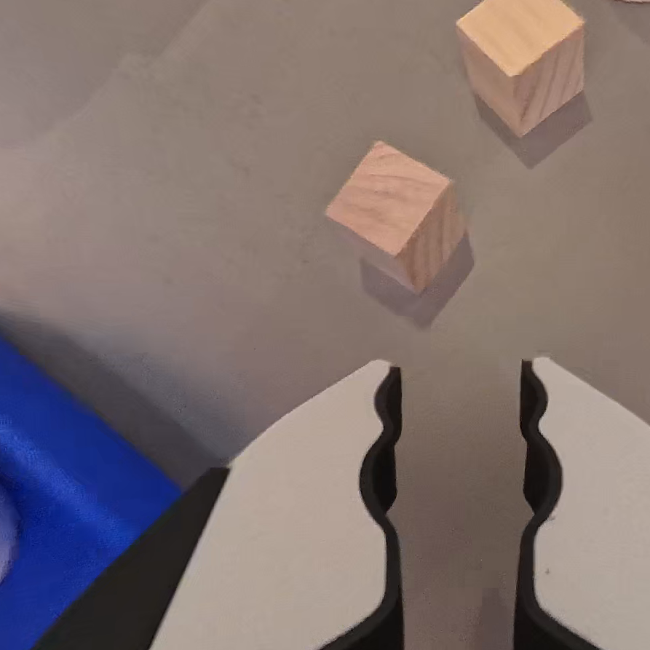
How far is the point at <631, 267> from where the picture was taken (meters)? 0.237 m
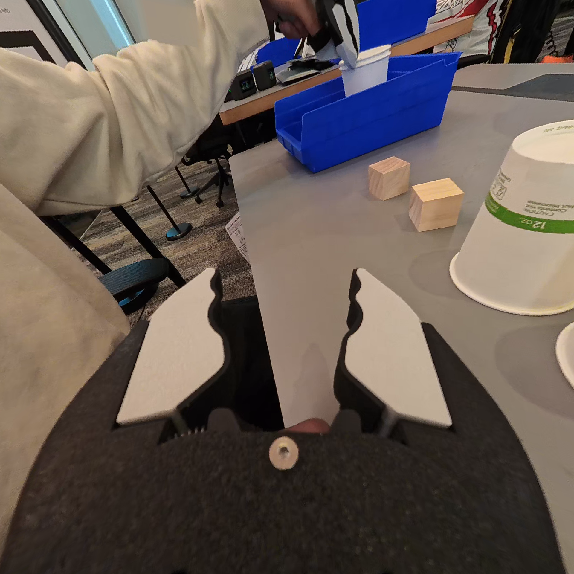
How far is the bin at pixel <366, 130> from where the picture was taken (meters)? 0.434 m
